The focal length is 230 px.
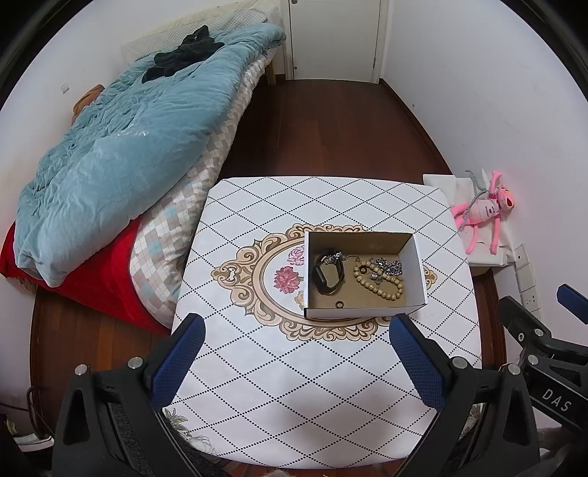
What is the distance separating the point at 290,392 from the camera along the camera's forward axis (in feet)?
0.964

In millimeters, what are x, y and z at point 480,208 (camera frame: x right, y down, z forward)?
(727, -160, 655)

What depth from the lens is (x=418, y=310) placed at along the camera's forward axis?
0.342 metres

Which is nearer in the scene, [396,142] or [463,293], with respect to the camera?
[463,293]

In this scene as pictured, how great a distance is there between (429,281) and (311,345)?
9.52 inches

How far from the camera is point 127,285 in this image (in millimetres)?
359

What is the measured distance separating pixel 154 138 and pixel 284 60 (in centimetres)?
194.0

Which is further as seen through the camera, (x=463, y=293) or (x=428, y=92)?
(x=428, y=92)

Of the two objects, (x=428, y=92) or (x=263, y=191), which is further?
(x=428, y=92)

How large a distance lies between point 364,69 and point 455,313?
2.296 metres

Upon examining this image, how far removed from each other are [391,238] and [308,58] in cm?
213.3

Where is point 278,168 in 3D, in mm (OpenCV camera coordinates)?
(-93, -432, 1153)

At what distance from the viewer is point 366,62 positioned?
1527 mm

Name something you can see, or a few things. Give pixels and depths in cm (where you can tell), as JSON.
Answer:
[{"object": "small ring", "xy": [340, 303]}, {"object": "black band watch", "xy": [328, 275]}, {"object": "beaded bracelet", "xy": [382, 283]}, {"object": "small open cardboard box", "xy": [417, 270], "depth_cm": 31.2}, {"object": "table", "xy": [294, 385], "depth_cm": 29.9}, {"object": "pink plush toy", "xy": [485, 213], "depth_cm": 64.2}]

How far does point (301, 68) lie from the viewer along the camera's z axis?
1.648 meters

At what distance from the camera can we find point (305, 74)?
1711 millimetres

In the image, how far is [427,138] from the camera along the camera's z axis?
118.3cm

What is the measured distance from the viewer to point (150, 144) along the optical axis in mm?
376
